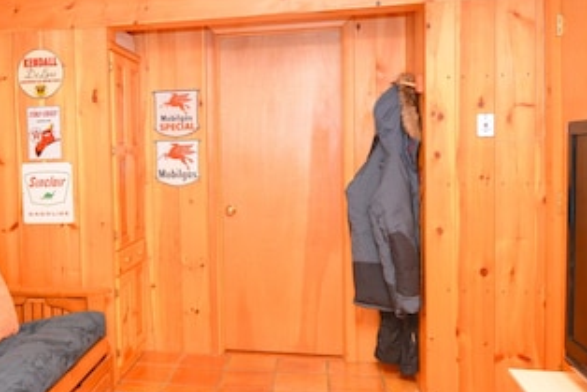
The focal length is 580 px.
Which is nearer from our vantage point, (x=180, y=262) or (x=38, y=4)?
(x=38, y=4)

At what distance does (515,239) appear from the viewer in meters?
3.04

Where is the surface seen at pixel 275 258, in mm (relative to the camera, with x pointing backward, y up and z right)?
(-3647, -382, -129)

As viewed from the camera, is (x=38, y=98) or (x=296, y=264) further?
(x=296, y=264)

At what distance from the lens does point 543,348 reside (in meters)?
3.07

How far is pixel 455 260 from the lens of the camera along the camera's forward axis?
10.0 feet

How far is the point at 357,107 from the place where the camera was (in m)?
3.50

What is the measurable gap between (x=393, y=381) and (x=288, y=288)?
2.50ft

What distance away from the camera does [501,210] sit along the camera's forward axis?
303 centimetres

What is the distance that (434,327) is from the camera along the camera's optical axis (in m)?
3.11

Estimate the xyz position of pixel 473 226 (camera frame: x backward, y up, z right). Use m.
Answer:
(-3.04, -0.14, 0.83)

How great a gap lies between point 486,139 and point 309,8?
106 cm

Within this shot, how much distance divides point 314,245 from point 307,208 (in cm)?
23

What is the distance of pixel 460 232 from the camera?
3044 mm

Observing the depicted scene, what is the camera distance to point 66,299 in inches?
114

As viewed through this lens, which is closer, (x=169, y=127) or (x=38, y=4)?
(x=38, y=4)

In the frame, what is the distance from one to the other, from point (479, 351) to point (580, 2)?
1.63 meters

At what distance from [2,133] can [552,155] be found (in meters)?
2.75

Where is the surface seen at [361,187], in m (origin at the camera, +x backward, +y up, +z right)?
(-3.32, 0.05, 0.35)

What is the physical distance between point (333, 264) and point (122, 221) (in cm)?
130

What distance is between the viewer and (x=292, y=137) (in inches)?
141
